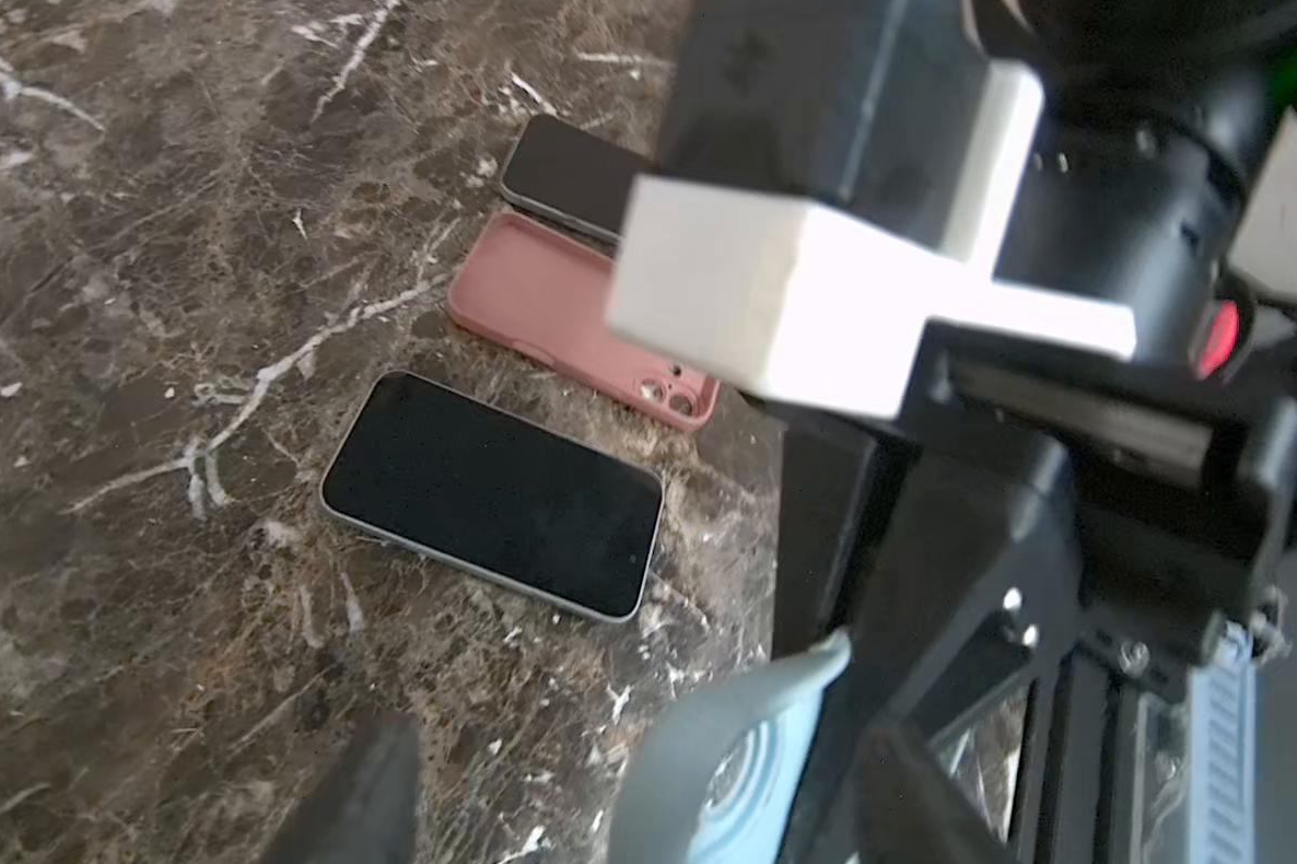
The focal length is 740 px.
Q1. In this image, is the dark screen narrower than 3.6 centimeters? Answer yes or no.
A1. No

Q2. How much distance separates the camera from the empty pink case? Use cm.
A2. 39.3 centimeters

Q3. Please compute the straight-line distance between the empty pink case at pixel (x=584, y=327) and the dark screen at pixel (x=492, y=493). Use cm.
A3. 9.9 centimeters

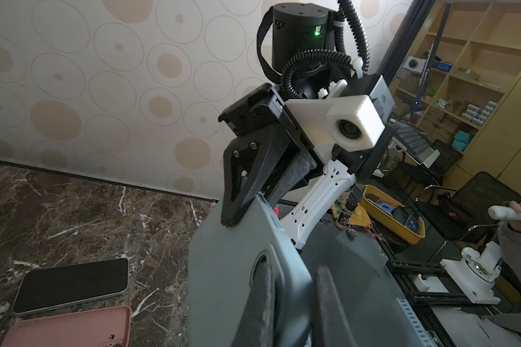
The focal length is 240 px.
Q4. In this image, is the bare black phone narrower than 3.2 centimeters? Answer yes or no.
A4. No

Q5. How much distance separates the camera from the pink case? Use cm.
A5. 36.8 centimeters

Q6. Please compute the straight-line distance between the bare black phone at pixel (x=70, y=284) and the pink case at pixel (x=69, y=332). Use cm.
A6. 7.5 centimeters

